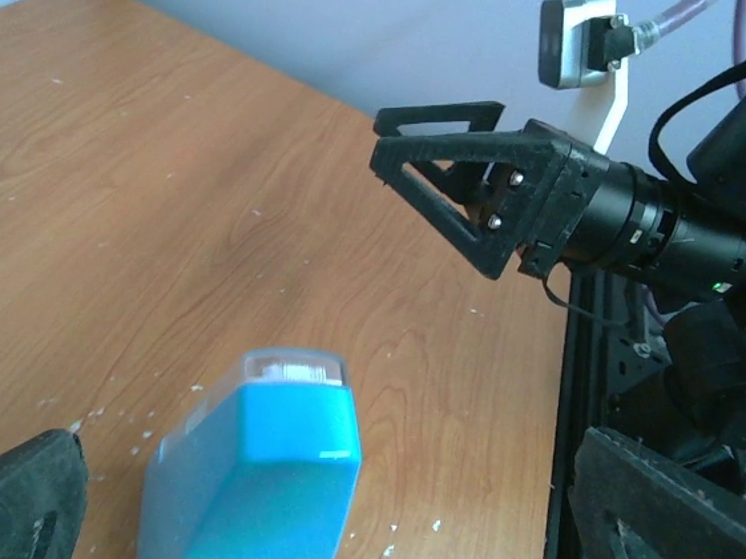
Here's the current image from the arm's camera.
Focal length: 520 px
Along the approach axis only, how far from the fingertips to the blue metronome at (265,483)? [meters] 0.044 meters
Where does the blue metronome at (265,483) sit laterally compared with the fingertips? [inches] 0.7 inches left
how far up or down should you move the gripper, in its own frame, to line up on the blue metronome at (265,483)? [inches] 2.1 inches down
